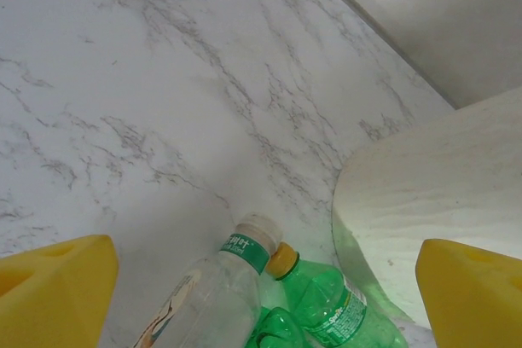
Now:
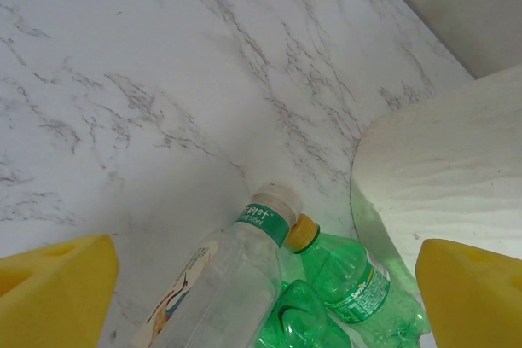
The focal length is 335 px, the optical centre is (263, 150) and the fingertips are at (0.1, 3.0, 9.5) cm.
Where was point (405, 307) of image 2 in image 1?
[383, 331]
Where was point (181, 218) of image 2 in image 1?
[168, 248]
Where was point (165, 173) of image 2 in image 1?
[154, 206]
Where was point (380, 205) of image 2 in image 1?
[358, 232]
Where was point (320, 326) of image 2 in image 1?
out of view
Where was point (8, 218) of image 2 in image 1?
[9, 251]
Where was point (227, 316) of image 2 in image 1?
[208, 340]
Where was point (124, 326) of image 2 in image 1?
out of view
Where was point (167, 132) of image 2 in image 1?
[157, 168]
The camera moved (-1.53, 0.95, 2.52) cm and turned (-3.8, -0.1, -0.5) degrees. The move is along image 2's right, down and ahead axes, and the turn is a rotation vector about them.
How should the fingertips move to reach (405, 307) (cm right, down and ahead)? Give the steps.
Match in image 1: (383, 331)
Lens distortion: small
Corrected for the turn = (383, 331) rotated by (3.8, 0.1, 0.5) degrees = (378, 304)
Shift in x = 378 - 405 = -27 px
Pixels from centre = 378 - 263 = 115 px
Depth = (focal length * move right - pixels from centre * move ahead) / shift = (335 * (-1.53) - 115 * 2.52) / (-27) = (-512.55 - 289.8) / (-27) = -802.35 / (-27) = 29.7 cm
Right of the camera ≈ 12.8 cm
Down from the camera ≈ 14.1 cm
From the fingertips = (right, down, depth) - fingertips = (12.8, 14.1, 29.7) - (0.1, 3.0, 9.5) = (12.7, 11.1, 20.2) cm
Between the fingers? no
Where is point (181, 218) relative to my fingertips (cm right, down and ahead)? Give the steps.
Match in image 1: (168, 248)
Lens distortion: small, but the shift is too small to rely on once the turn is undone
Depth ≈ 25.3 cm
Right of the camera = (x - centre x) * depth / focal length = (181 - 263) * 25.3 / 335 = -6.2 cm
Down from the camera = (y - centre y) * depth / focal length = (218 - 150) * 25.3 / 335 = 5.1 cm
From the fingertips = (right, down, depth) - fingertips = (-6.2, 5.1, 25.3) - (0.1, 3.0, 9.5) = (-6.3, 2.1, 15.8) cm
Between the fingers? no
